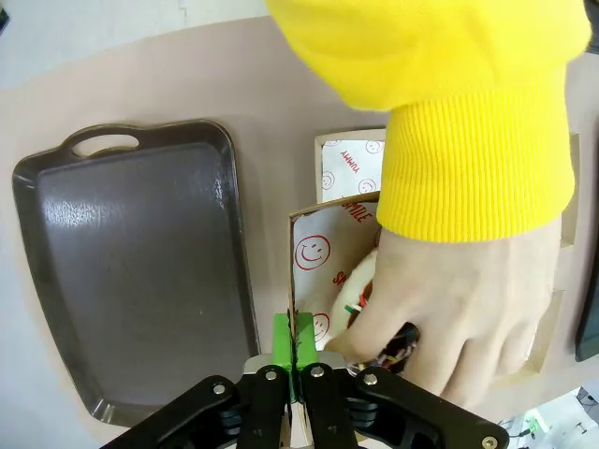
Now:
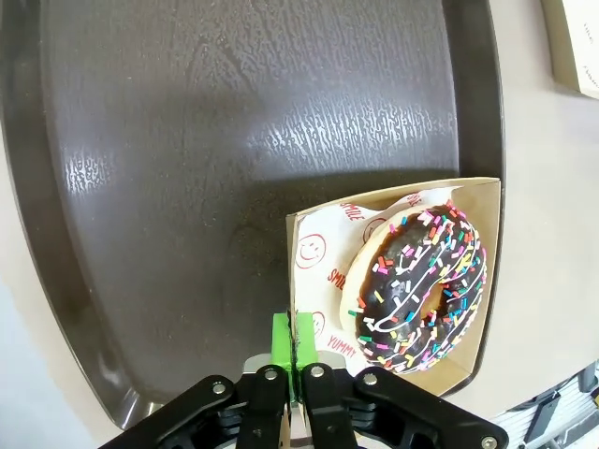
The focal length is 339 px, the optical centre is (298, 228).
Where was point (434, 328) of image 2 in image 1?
hidden
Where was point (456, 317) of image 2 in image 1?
hidden
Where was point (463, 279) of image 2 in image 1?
hidden
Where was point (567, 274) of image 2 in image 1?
hidden
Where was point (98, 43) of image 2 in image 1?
[69, 245]
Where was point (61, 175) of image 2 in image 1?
[62, 299]
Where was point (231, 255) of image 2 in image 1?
[136, 346]
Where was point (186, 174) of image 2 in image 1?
[114, 311]
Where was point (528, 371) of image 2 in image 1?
hidden
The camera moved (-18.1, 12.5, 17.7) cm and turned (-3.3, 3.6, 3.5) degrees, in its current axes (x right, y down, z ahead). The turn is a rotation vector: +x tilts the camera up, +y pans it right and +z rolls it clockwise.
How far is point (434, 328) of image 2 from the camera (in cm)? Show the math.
In image 1: hidden, so can't triangulate
Depth by eye: about 17.3 cm
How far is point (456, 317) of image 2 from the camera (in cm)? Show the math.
In image 1: hidden, so can't triangulate
Depth by eye: about 17.4 cm
